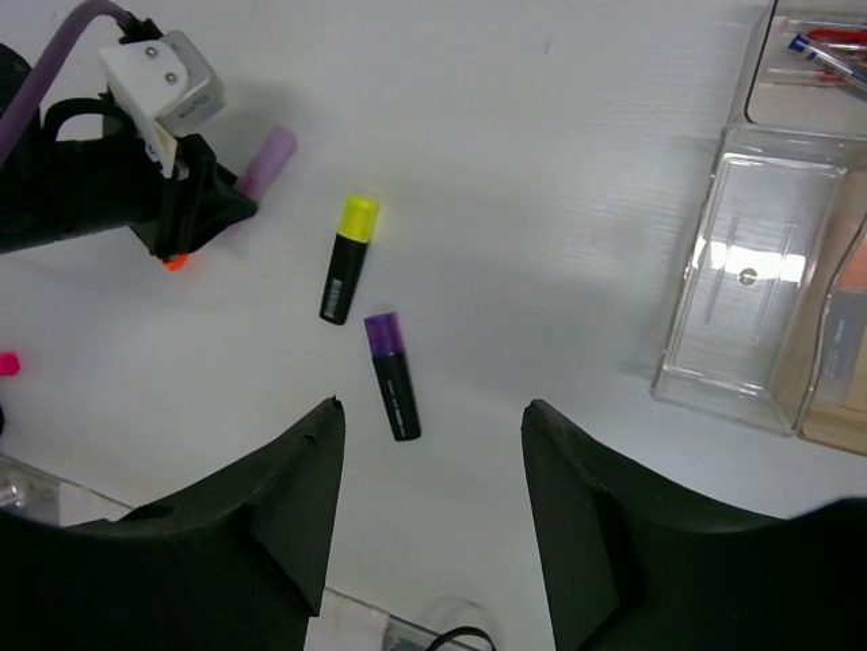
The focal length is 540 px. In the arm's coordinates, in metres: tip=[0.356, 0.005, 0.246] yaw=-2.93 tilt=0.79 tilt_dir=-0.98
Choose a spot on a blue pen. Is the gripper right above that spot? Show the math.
Blue pen: pixel (837, 64)
Going straight down, the gripper lands at: (560, 314)
Error right in the image ≈ 0.157 m
Error up in the image ≈ 0.150 m
Image right, in the arm's axes = (cos(yaw), sin(yaw)) = (cos(-2.93), sin(-2.93)) = (-0.978, -0.210)
Image up, in the arm's axes = (-sin(yaw), cos(yaw)) = (0.210, -0.978)
Move = error right × image right + error up × image up = 0.157 × (-0.978, -0.210) + 0.150 × (0.210, -0.978) = (-0.122, -0.180) m
Target = tip + move = (0.356, 0.005) + (-0.122, -0.180) = (0.234, -0.175) m
Length of the move = √((-0.122)² + (-0.180)²) = 0.217 m
Lined up (within 0.02 m)? 0.217 ≥ 0.02, so no
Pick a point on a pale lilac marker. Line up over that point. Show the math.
Pale lilac marker: pixel (278, 148)
Going straight down, the gripper lands at: (560, 314)
Error right in the image ≈ -0.233 m
Error up in the image ≈ 0.134 m
Image right, in the arm's axes = (cos(yaw), sin(yaw)) = (cos(-2.93), sin(-2.93)) = (-0.978, -0.210)
Image up, in the arm's axes = (-sin(yaw), cos(yaw)) = (0.210, -0.978)
Move = error right × image right + error up × image up = -0.233 × (-0.978, -0.210) + 0.134 × (0.210, -0.978) = (0.256, -0.082) m
Target = tip + move = (0.356, 0.005) + (0.256, -0.082) = (0.612, -0.077) m
Length of the move = √(0.256² + (-0.082)²) = 0.269 m
Lined up to begin with (within 0.02 m)? 0.269 ≥ 0.02, so no
